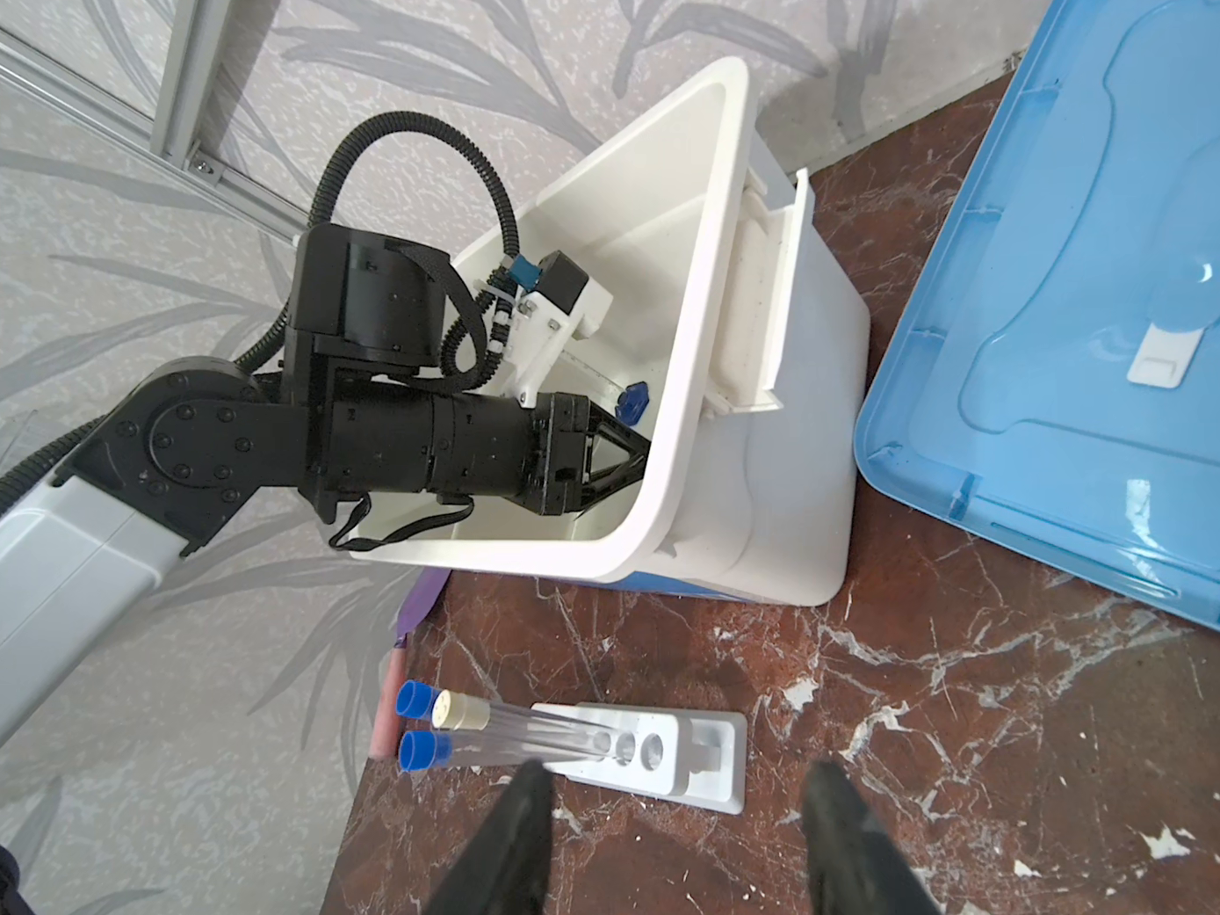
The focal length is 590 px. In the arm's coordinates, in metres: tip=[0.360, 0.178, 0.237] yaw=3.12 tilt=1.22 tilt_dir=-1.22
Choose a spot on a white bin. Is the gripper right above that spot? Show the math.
White bin: at (734, 321)
Spot straight below the gripper: (1071, 836)
Error right in the picture ~ -0.023 m
Error up in the picture ~ 0.161 m
Picture right, in the arm's axes = (cos(yaw), sin(yaw)) = (cos(3.12), sin(3.12)) = (-1.000, 0.022)
Picture up, in the arm's axes = (-sin(yaw), cos(yaw)) = (-0.022, -1.000)
Move = error right * picture right + error up * picture up = -0.023 * (-1.000, 0.022) + 0.161 * (-0.022, -1.000) = (0.019, -0.162) m
Goal = tip + move = (0.360, 0.178) + (0.019, -0.162) = (0.379, 0.016) m
Length of the move = sqrt(0.019**2 + (-0.162)**2) = 0.163 m
Lined up (within 0.02 m)? 0.163 >= 0.02, so no
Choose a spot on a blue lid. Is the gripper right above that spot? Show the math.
Blue lid: at (1209, 358)
Spot straight below the gripper: (1071, 836)
Error right in the picture ~ 0.110 m
Error up in the picture ~ 0.155 m
Picture right, in the arm's axes = (cos(yaw), sin(yaw)) = (cos(3.12), sin(3.12)) = (-1.000, 0.022)
Picture up, in the arm's axes = (-sin(yaw), cos(yaw)) = (-0.022, -1.000)
Move = error right * picture right + error up * picture up = 0.110 * (-1.000, 0.022) + 0.155 * (-0.022, -1.000) = (-0.113, -0.153) m
Goal = tip + move = (0.360, 0.178) + (-0.113, -0.153) = (0.247, 0.025) m
Length of the move = sqrt((-0.113)**2 + (-0.153)**2) = 0.190 m
Lined up (within 0.02 m)? 0.190 >= 0.02, so no
